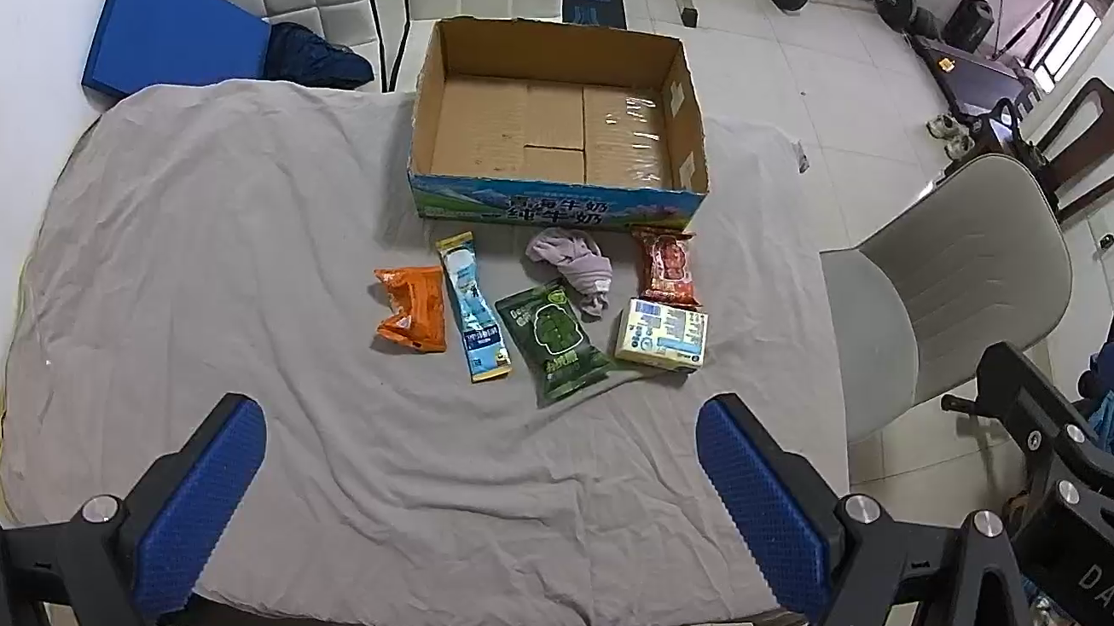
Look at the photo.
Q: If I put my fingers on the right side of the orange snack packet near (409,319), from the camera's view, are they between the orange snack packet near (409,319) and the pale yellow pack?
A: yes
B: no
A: A: yes
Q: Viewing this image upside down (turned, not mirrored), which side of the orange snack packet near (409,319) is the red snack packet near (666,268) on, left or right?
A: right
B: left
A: B: left
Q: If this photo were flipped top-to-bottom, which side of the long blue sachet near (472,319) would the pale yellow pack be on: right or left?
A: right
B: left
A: A: right
